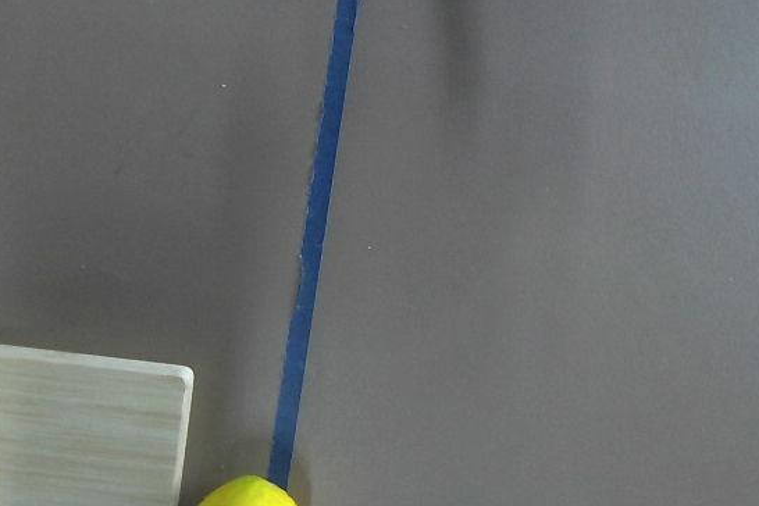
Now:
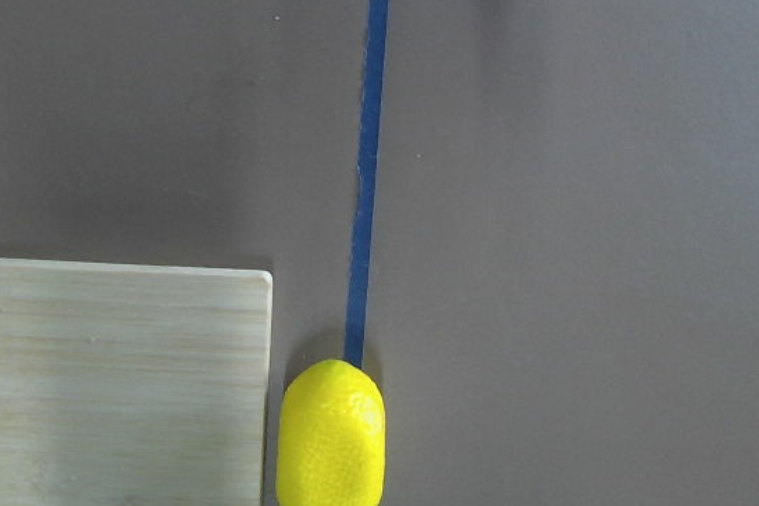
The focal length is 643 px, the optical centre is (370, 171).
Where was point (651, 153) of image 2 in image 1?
[627, 262]
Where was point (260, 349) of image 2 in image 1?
[170, 459]
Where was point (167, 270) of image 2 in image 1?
[73, 359]
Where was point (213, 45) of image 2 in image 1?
[150, 110]
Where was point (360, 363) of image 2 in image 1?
[286, 480]
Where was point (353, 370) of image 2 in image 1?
[274, 492]
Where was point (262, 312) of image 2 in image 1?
[175, 416]
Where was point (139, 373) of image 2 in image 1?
[29, 477]
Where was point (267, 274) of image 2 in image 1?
[188, 372]
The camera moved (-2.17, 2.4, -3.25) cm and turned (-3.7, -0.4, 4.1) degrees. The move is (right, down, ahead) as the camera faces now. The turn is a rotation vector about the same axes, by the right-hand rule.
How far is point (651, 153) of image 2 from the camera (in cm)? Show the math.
Same point in image 1: (627, 262)
Lens distortion: small
Without the rotation = (627, 262) rotated by (3.7, 0.4, -4.1) degrees = (635, 202)
Parallax in y = 202 - 153 = 49 px
Pixels from centre = 202 - 171 = 31 px
Depth = (focal length * move down - pixels from centre * move ahead) / parallax = (643 * 2.4 - 31 * (-3.25)) / 49 = (1543.2 - (-100.75)) / 49 = 1643.95 / 49 = 33.6 cm
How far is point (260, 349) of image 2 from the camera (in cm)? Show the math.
Same point in image 1: (170, 459)
Lens distortion: small
Without the rotation = (170, 459) rotated by (3.7, 0.4, -4.1) degrees = (199, 423)
Parallax in y = 423 - 349 = 74 px
Pixels from centre = 423 - 171 = 252 px
Depth = (focal length * move down - pixels from centre * move ahead) / parallax = (643 * 2.4 - 252 * (-3.25)) / 74 = (1543.2 - (-819)) / 74 = 2362.2 / 74 = 31.9 cm
